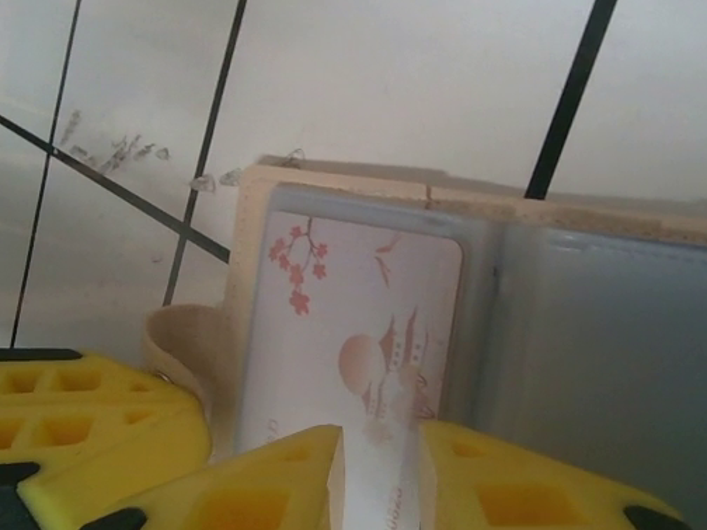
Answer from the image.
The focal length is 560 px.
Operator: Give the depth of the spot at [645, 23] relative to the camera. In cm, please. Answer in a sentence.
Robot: The spot at [645, 23] appears at a camera distance of 8.9cm.
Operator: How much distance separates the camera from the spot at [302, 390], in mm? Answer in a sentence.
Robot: The spot at [302, 390] appears at a camera distance of 128mm.
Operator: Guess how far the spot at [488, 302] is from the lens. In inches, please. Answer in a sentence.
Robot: The spot at [488, 302] appears at a camera distance of 3.9in.
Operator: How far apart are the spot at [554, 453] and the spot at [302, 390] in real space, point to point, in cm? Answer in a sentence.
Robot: A string stretched from the spot at [554, 453] to the spot at [302, 390] would measure 5.8cm.
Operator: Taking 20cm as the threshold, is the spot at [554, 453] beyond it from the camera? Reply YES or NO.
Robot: NO
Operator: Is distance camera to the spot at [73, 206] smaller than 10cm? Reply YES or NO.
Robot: NO
